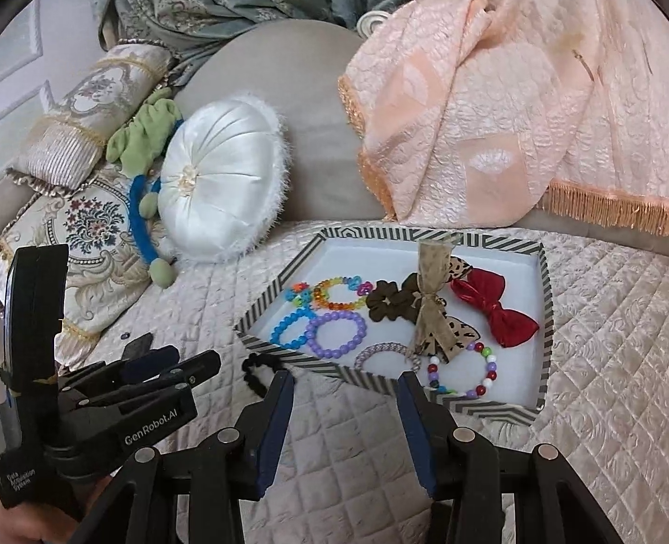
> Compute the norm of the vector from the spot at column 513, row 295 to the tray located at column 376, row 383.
7.6 inches.
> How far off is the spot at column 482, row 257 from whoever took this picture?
13.9 inches.
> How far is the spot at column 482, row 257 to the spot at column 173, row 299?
22.1 inches.
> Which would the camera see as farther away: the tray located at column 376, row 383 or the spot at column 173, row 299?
The spot at column 173, row 299.
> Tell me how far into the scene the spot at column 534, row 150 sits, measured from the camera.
12.2 inches.
